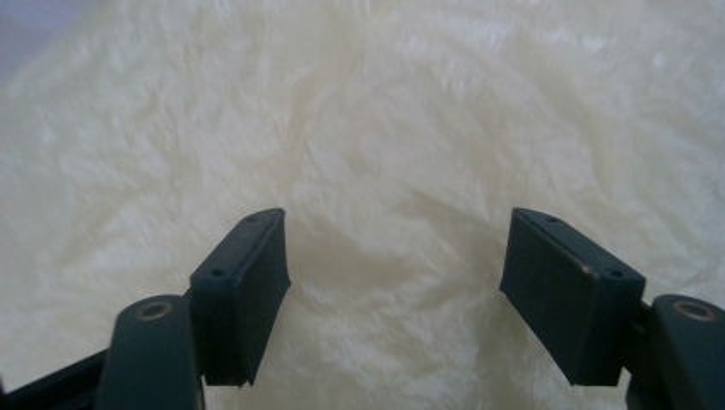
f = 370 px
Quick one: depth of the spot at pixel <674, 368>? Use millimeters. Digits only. 54
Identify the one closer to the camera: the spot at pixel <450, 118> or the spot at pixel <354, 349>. spot at pixel <354, 349>
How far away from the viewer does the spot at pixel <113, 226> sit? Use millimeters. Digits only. 121
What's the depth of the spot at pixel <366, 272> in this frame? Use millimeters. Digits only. 116
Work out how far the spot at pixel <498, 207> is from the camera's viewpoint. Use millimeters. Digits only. 123
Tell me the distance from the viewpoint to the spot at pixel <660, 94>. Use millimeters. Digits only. 137
